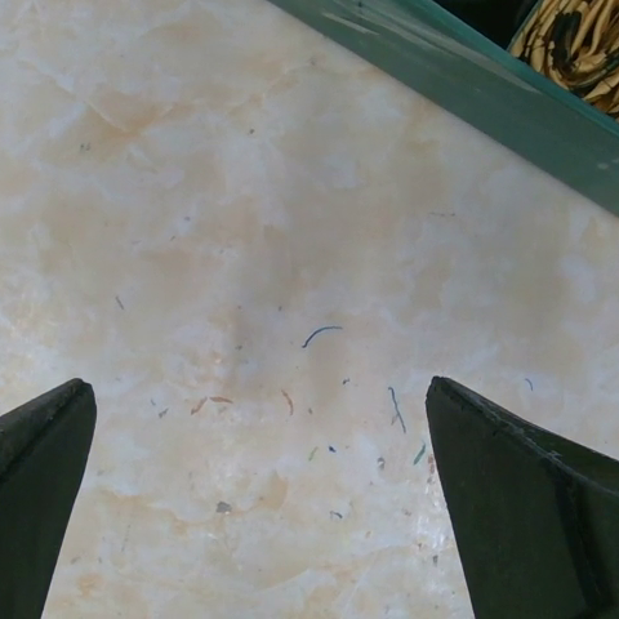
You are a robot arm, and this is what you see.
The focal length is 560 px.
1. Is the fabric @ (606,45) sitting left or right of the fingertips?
To center on the fabric @ (606,45), the arm must translate right.
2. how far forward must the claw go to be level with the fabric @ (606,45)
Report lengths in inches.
The axial distance from the jaws to the fabric @ (606,45) is 5.5 in.
